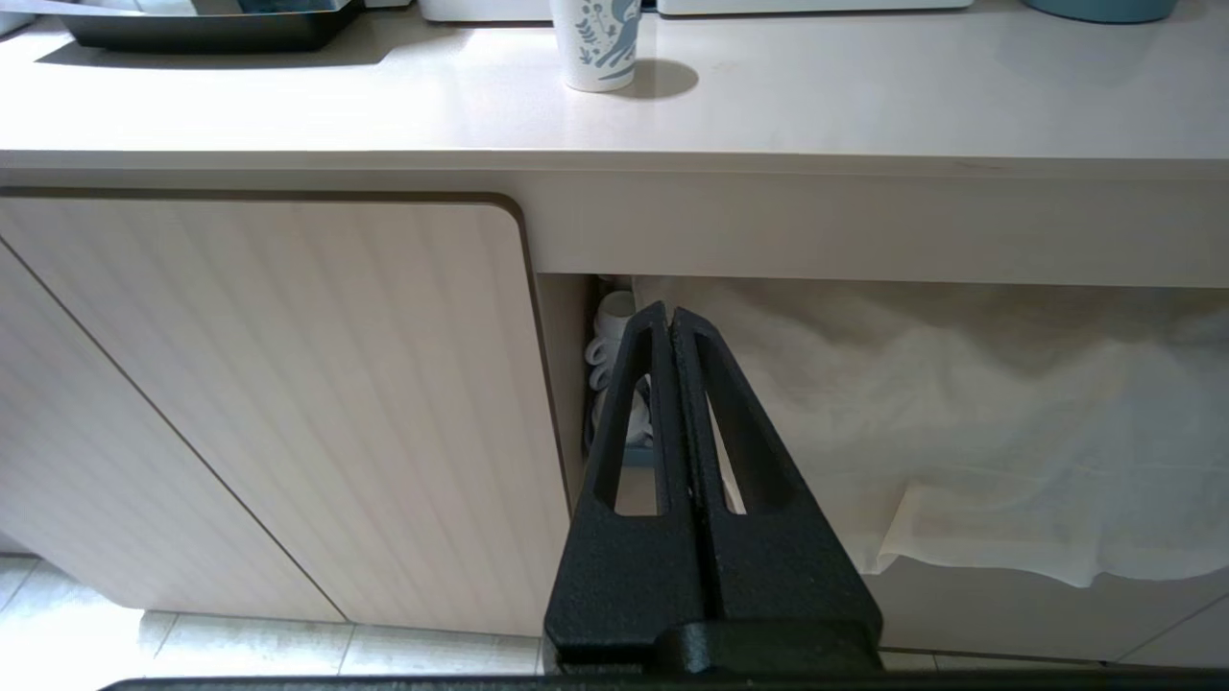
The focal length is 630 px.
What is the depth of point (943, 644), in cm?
96.6
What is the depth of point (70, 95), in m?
0.491
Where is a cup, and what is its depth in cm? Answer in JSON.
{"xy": [603, 56], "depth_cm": 44.1}
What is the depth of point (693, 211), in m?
0.431
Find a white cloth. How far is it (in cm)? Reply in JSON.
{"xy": [1000, 414], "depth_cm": 68.8}
